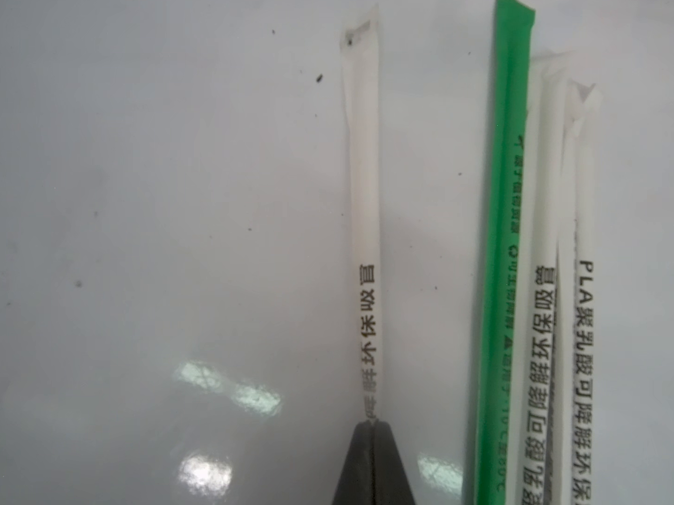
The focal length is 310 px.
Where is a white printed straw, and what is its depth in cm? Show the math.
Pixel: (361, 37)
Endpoints: (359, 24), (364, 409)
Size in the image = √((364 - 359)² + (409 - 24)²) = 385 px
Actual size ≈ 12.3 cm
Distance = focal length · actual size / size in the image = 310 · 12.3 / 385 = 9.9 cm
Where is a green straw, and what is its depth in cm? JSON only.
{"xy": [514, 17], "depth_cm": 12.0}
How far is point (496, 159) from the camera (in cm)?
11.3
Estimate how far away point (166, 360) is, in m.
0.092
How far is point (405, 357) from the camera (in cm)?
10.3
